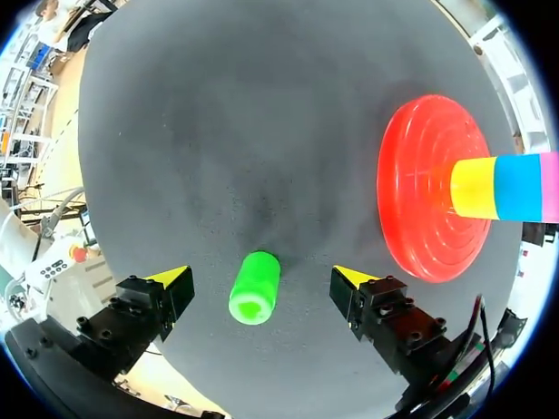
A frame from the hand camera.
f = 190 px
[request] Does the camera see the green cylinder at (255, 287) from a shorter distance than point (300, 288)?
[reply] yes
